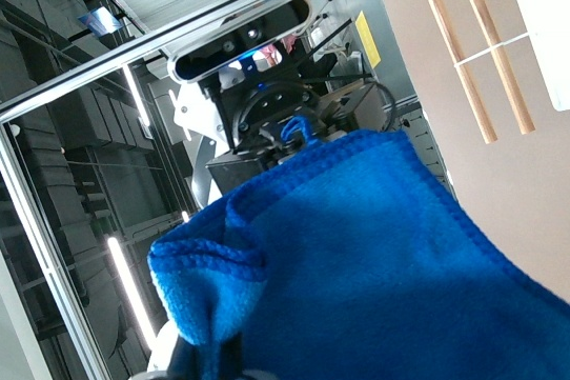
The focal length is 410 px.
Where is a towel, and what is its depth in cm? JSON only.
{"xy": [370, 298], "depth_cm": 15.2}
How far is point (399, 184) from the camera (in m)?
0.163
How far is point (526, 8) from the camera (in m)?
0.549
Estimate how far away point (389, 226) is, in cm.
16.2
